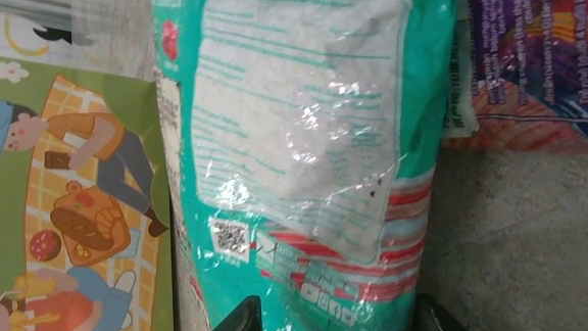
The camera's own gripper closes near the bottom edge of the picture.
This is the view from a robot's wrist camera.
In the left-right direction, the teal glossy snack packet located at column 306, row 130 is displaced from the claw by 0.7 cm left.
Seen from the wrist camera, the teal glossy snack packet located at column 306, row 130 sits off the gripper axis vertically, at 4.6 cm up.
